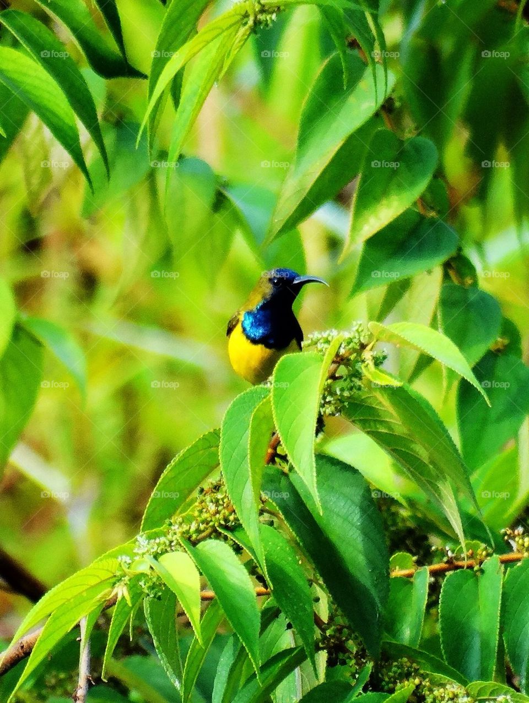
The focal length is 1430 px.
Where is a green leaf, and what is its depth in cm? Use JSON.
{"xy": [340, 540], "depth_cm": 73.8}
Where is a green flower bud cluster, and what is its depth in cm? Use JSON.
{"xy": [173, 536], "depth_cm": 71.4}
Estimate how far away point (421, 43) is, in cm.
94.3
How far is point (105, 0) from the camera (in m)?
0.85
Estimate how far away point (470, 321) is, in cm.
86.4
